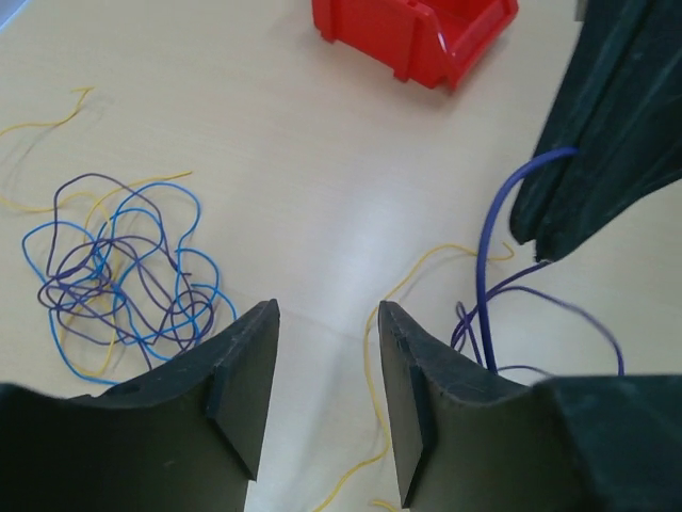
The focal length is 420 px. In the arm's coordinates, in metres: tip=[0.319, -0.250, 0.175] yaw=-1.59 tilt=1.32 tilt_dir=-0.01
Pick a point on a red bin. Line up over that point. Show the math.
Red bin: pixel (416, 37)
Going straight down, the gripper lands at: (345, 379)
Offset right in the picture: about 0.063 m
Offset up in the picture: about 0.272 m
Picture right, in the arm's axes = (cos(yaw), sin(yaw)) = (cos(-1.59), sin(-1.59)) = (-0.019, -1.000)
Picture up, in the arm's axes = (-sin(yaw), cos(yaw)) = (1.000, -0.019)
Move = offset right * picture right + offset up * picture up = 0.063 * (-0.019, -1.000) + 0.272 * (1.000, -0.019) = (0.271, -0.068) m
Target = tip + move = (0.319, -0.250) + (0.271, -0.068) = (0.590, -0.318) m
Length of the move = sqrt(0.271^2 + (-0.068)^2) = 0.279 m
Lined up before moving (within 0.02 m)? 0.279 >= 0.02, so no
